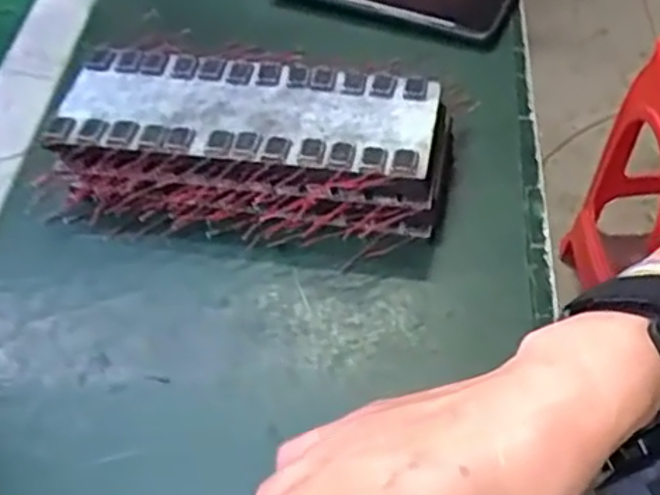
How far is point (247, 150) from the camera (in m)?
0.427
